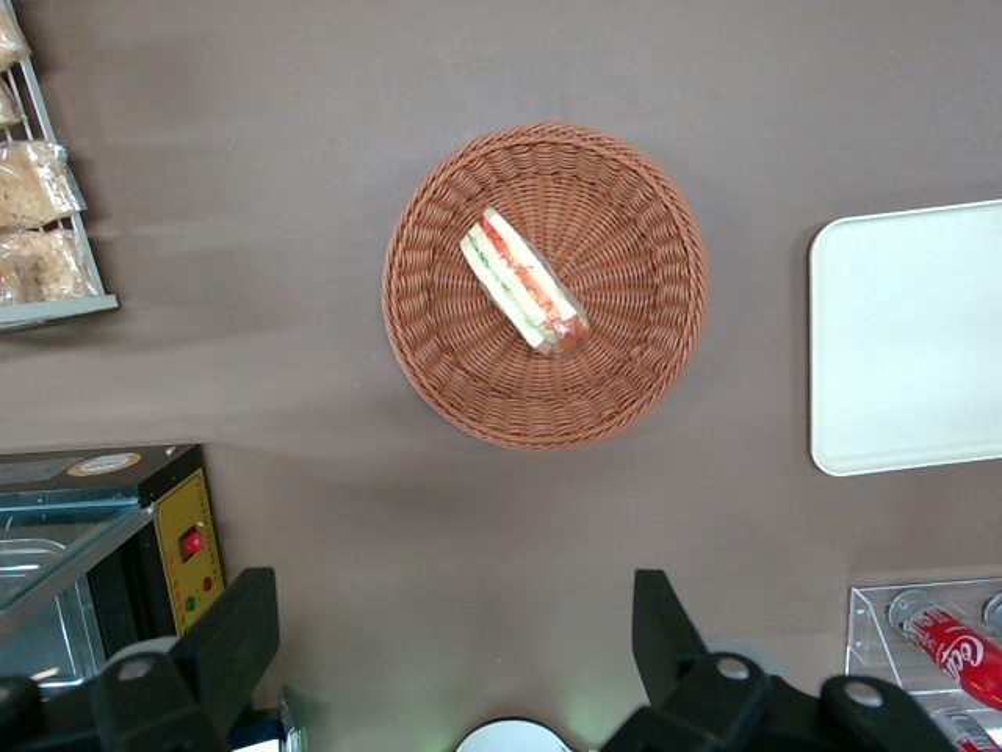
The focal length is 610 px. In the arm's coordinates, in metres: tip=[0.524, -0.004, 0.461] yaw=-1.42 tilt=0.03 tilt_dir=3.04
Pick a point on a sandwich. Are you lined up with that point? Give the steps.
Sandwich: at (525, 285)
Where the gripper would land: (493, 350)
Error right in the image ≈ 0.029 m
Error up in the image ≈ 0.066 m
Image right, in the arm's axes = (cos(yaw), sin(yaw)) = (cos(-1.42), sin(-1.42)) = (0.150, -0.989)
Image up, in the arm's axes = (-sin(yaw), cos(yaw)) = (0.989, 0.150)
Move = error right × image right + error up × image up = 0.029 × (0.150, -0.989) + 0.066 × (0.989, 0.150) = (0.070, -0.019) m
New position = tip + move = (0.524, -0.004) + (0.070, -0.019) = (0.594, -0.023) m
Distance to move = √(0.070² + (-0.019)²) = 0.073 m
Lined up (within 0.02 m)? 0.073 ≥ 0.02, so no
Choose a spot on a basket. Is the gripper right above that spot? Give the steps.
Basket: at (627, 398)
Where the gripper would land: (493, 350)
Error right in the image ≈ 0.128 m
Error up in the image ≈ -0.043 m
Image right, in the arm's axes = (cos(yaw), sin(yaw)) = (cos(-1.42), sin(-1.42)) = (0.150, -0.989)
Image up, in the arm's axes = (-sin(yaw), cos(yaw)) = (0.989, 0.150)
Move = error right × image right + error up × image up = 0.128 × (0.150, -0.989) + (-0.043) × (0.989, 0.150) = (-0.023, -0.133) m
New position = tip + move = (0.524, -0.004) + (-0.023, -0.133) = (0.501, -0.137) m
Distance to move = √((-0.023)² + (-0.133)²) = 0.135 m
Lined up (within 0.02 m)? 0.135 ≥ 0.02, so no
